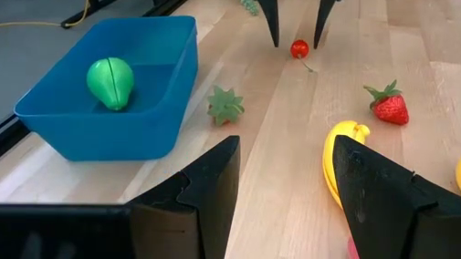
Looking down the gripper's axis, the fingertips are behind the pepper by 20.7 centimeters.
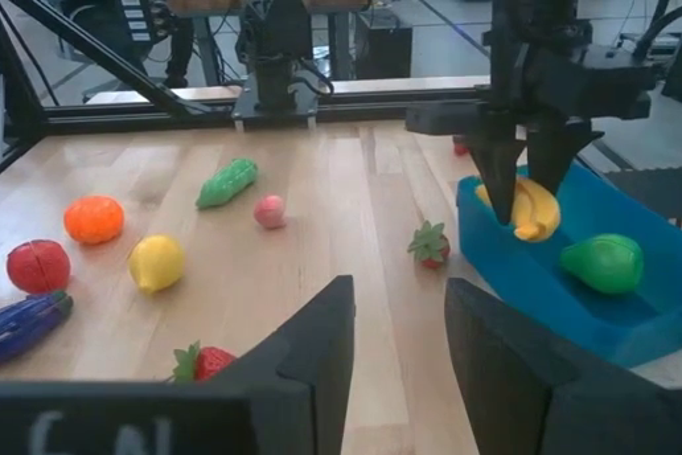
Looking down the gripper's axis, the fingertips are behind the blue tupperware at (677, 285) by 19.5 centimeters.
